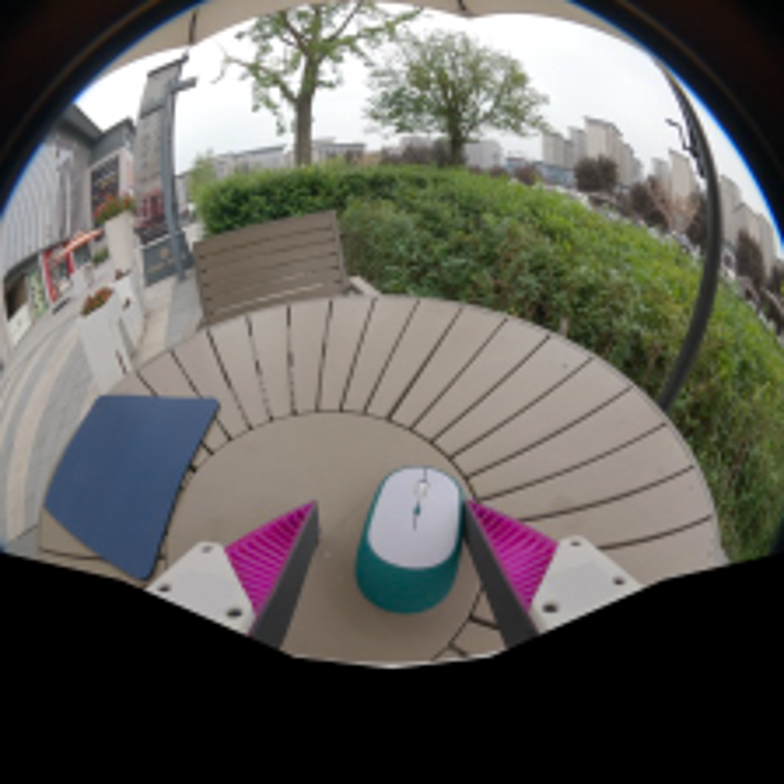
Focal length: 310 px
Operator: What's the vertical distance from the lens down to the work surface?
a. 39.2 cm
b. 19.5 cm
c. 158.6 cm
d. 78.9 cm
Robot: b. 19.5 cm
